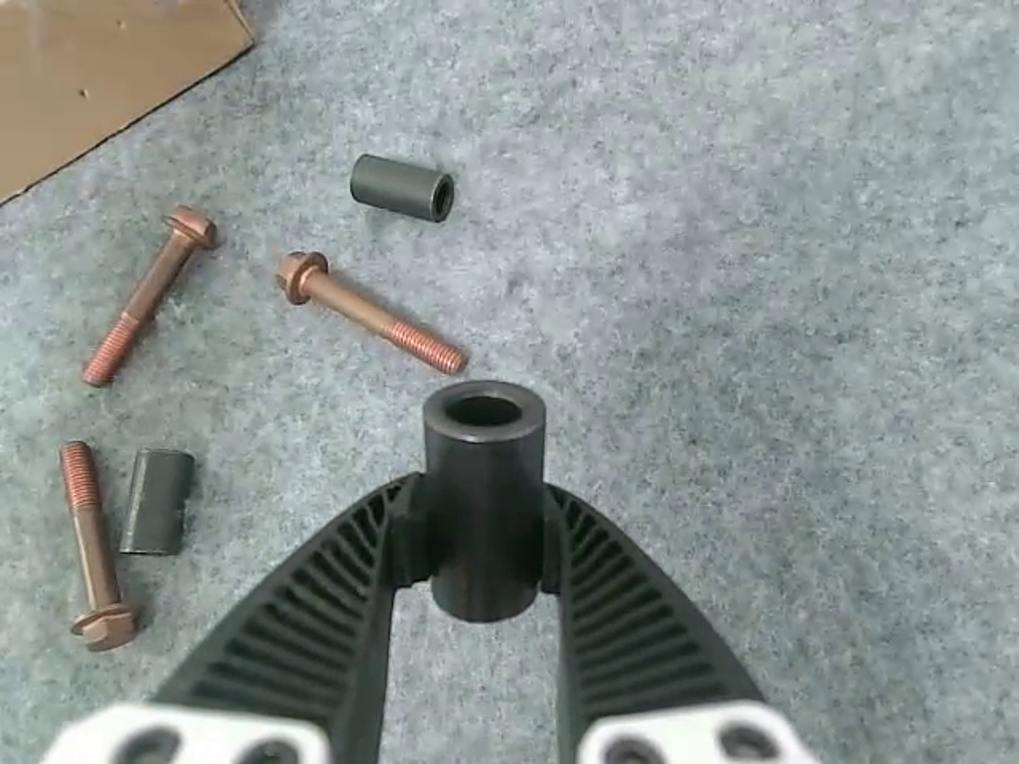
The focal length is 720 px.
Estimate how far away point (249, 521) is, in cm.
24.6
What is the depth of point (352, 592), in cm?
10.0
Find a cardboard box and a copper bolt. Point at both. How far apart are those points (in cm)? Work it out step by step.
Cardboard box: at (86, 64), depth ≈ 27.4 cm
Copper bolt: at (193, 231), depth ≈ 26.8 cm
Gap in the image plane ≈ 7.9 cm
Depth gap = 27.4 - 26.8 = 0.6 cm
Straight-line distance = √(gap in the image plane² + depth gap²) = √(7.9² + 0.6²) = 7.9 cm
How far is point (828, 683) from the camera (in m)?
0.204
